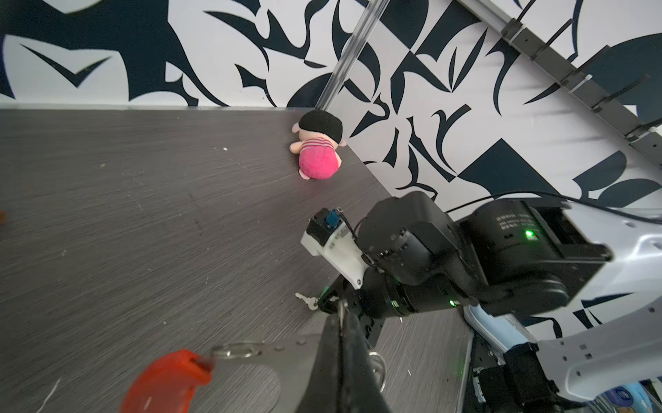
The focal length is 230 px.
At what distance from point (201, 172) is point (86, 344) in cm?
24.8

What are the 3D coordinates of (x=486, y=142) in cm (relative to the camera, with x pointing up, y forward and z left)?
(13.2, 59.7, -38.0)

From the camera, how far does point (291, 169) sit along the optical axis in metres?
0.531

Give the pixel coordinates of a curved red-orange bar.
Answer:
(167, 377)

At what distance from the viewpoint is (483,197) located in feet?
2.079

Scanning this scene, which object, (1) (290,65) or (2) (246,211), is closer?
(2) (246,211)

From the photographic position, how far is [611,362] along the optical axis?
290 millimetres

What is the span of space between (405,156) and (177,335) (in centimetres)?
66.4

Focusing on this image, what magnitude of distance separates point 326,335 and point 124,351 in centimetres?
27.3

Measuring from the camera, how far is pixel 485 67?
55.9cm

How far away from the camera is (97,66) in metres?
0.358

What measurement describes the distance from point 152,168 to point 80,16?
0.660 feet

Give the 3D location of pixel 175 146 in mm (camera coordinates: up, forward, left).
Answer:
(83, 399, 284)

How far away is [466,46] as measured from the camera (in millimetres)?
568

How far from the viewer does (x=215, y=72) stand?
1.618ft

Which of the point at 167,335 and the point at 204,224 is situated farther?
the point at 204,224

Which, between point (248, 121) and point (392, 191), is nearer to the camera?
point (248, 121)

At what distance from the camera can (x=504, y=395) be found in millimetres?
393
